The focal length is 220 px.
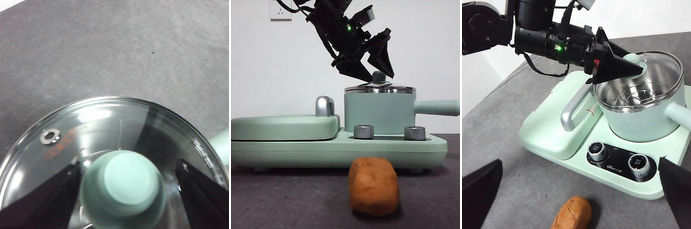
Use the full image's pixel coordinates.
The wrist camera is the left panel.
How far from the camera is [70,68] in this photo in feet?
1.261

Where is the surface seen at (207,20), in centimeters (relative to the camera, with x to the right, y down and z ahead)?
(21.7, -22.1, 49.6)

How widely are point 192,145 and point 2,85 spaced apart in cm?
30.8

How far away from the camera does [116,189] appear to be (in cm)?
10.2

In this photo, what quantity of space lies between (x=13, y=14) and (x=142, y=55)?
10.50 inches

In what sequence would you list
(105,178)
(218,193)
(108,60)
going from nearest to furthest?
1. (218,193)
2. (105,178)
3. (108,60)

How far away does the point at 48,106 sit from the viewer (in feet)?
1.118

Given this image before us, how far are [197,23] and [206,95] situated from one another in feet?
0.678

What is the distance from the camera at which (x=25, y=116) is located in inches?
12.94

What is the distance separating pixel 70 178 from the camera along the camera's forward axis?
0.345 ft

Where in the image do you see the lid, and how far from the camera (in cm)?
[110,129], 19.2 cm

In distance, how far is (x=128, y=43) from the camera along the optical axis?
0.431 metres

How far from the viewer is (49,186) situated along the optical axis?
0.094 meters

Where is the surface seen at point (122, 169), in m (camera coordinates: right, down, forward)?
(0.004, 0.027, 0.107)

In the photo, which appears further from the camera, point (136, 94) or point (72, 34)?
point (72, 34)

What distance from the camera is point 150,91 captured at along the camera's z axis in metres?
0.373

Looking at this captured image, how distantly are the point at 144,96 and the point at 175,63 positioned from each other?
106 millimetres
